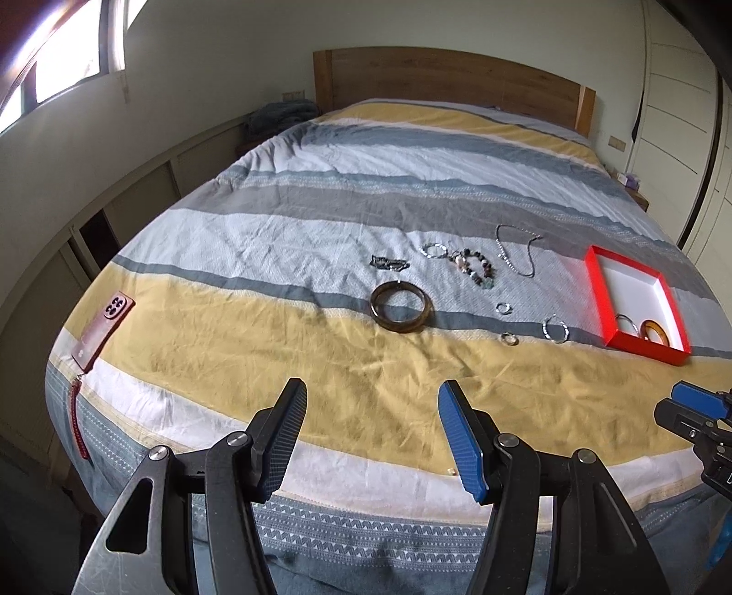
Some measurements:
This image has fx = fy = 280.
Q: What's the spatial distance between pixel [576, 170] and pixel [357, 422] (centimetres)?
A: about 132.3 centimetres
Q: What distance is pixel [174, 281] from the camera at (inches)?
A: about 14.4 inches
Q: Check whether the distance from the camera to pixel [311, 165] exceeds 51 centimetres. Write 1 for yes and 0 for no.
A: 1
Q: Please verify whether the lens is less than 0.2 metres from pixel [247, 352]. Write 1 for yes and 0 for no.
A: 0
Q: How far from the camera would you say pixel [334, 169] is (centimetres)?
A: about 68.4 centimetres
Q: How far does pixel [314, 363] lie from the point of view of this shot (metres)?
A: about 0.292 metres
